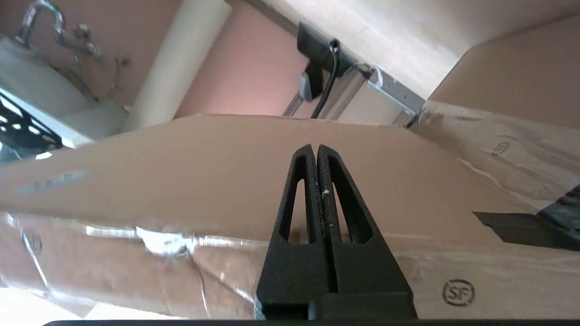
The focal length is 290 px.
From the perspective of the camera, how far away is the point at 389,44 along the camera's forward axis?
1.957 feet

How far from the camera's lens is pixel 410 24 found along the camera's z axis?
0.431 m

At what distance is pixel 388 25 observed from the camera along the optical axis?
1.618ft

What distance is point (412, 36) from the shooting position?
0.469m

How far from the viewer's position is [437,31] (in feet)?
1.288

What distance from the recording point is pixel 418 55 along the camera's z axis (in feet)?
1.732

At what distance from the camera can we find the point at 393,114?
3.336 feet

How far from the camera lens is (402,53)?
1.934 feet

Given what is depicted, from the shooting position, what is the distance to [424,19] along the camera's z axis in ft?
1.257
